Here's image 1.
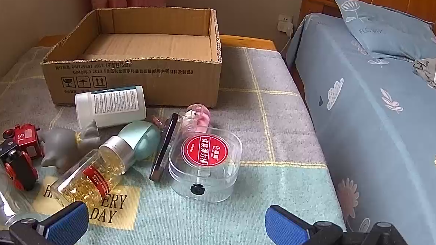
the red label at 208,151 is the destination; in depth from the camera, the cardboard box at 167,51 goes closer
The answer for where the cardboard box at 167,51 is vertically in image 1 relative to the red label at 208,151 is up.
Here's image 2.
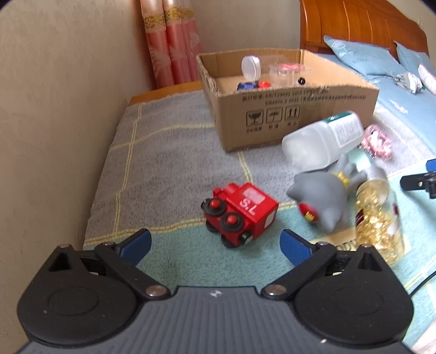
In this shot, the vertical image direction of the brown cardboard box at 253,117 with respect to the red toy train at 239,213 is up.
